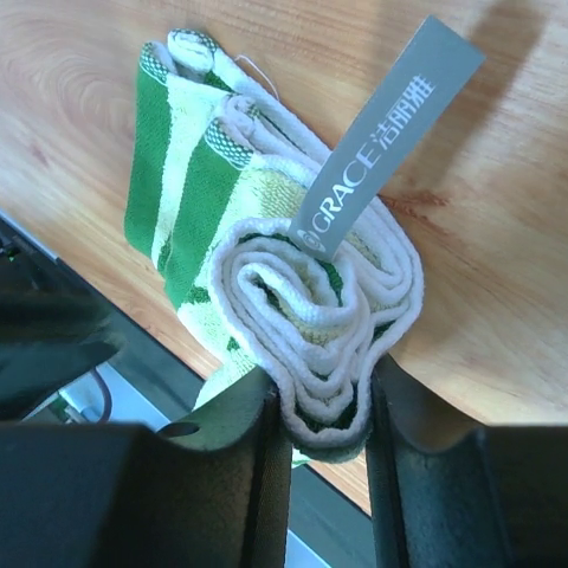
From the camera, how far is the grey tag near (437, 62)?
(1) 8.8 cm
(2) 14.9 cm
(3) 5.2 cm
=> 1
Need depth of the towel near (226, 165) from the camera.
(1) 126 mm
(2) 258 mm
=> 1
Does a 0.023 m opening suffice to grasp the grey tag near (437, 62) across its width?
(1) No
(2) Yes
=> 2
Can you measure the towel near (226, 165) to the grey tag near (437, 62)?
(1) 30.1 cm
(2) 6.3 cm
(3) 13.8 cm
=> 2
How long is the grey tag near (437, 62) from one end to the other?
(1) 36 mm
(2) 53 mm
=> 2
